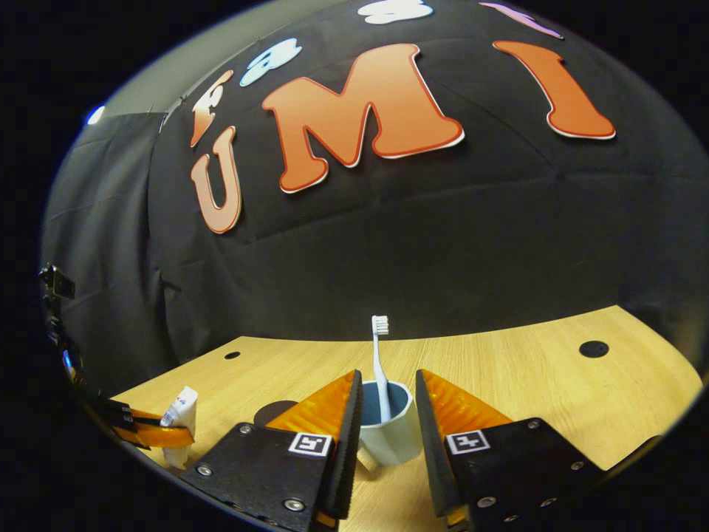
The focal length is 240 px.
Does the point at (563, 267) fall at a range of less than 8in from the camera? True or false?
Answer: false
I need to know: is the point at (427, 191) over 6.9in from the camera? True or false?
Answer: true
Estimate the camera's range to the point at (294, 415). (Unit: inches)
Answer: 3.4in
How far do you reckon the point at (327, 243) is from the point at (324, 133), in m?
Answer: 0.250m
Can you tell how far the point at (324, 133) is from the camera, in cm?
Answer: 38.3cm
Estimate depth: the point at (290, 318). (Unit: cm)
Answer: 60.9cm
